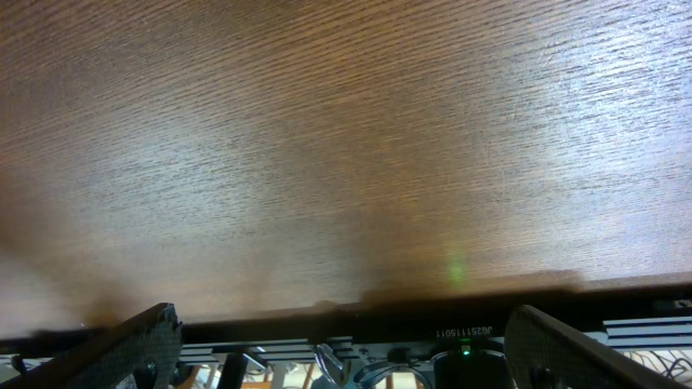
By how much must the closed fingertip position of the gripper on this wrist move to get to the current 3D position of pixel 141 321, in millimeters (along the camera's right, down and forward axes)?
(-46, -6, -16)

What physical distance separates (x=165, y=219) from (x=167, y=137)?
0.269 ft

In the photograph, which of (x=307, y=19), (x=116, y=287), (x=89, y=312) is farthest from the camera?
(x=89, y=312)

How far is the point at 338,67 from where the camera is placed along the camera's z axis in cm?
15.9

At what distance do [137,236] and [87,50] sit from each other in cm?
15.5

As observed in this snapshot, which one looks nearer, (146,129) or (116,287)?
(146,129)

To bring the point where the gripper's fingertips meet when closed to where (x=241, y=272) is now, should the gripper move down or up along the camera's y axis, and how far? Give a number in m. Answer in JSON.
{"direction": "down", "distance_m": 0.033}

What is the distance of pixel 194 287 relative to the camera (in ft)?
1.075

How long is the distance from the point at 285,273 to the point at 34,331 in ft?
1.382

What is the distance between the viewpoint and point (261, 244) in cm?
26.5

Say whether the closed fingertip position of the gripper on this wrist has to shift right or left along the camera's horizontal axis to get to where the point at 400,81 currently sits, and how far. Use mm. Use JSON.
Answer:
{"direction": "right", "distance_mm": 27}

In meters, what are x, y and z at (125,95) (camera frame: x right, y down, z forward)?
(-0.114, -0.051, 0.182)

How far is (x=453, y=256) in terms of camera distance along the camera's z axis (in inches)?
9.81

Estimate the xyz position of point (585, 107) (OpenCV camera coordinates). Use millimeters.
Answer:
(111, -39, 159)

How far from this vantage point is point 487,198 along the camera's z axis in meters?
0.206

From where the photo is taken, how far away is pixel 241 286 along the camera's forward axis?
1.035 feet

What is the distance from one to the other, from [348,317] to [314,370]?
0.332ft

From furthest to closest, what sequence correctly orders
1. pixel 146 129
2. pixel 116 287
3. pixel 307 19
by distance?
pixel 116 287 → pixel 146 129 → pixel 307 19

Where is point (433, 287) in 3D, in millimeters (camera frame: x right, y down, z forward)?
(72, 76, 281)

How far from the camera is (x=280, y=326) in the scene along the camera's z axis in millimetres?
355

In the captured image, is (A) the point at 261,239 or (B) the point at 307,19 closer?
(B) the point at 307,19

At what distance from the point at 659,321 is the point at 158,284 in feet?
1.336

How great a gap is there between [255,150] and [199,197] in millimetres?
64

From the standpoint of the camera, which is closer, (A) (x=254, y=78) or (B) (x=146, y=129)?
(A) (x=254, y=78)

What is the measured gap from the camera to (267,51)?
0.157 m

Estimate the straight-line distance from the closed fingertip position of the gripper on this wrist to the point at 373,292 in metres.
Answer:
0.208

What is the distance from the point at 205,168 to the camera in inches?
8.40
